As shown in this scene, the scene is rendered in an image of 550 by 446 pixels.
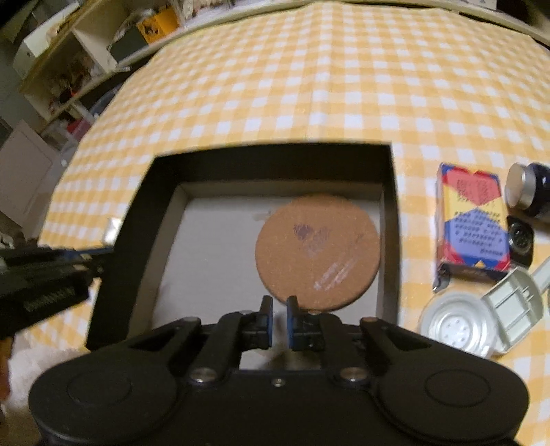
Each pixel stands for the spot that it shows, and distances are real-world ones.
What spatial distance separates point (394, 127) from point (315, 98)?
0.10m

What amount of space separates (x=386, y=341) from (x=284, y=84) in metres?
0.33

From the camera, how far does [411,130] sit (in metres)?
0.23

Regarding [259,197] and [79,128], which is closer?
[259,197]

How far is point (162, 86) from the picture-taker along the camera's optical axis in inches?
15.05

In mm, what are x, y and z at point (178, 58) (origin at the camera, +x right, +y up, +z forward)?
(-221, 390, 421)

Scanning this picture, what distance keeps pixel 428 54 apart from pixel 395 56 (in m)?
0.06

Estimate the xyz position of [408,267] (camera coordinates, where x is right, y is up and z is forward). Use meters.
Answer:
(0.100, -0.023, 0.181)

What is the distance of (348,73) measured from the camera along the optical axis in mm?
276

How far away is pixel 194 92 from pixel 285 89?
15.5 cm

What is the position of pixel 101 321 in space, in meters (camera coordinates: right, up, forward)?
(-0.143, -0.067, 0.159)

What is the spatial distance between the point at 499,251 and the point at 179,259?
27.7cm

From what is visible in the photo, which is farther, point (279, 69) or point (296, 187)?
point (279, 69)

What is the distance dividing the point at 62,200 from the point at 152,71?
1.126 feet

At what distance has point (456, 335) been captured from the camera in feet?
0.41

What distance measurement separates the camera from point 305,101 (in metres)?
0.27

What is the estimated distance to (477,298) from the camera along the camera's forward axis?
125mm

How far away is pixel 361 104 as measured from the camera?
25.4 centimetres

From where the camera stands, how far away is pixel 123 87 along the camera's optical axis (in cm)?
45.3

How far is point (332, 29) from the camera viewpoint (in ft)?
1.04

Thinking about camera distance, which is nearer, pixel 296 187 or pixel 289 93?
pixel 296 187

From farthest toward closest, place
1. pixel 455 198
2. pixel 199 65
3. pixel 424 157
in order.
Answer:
pixel 199 65, pixel 424 157, pixel 455 198

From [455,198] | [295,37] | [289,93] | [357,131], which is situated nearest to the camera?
[455,198]
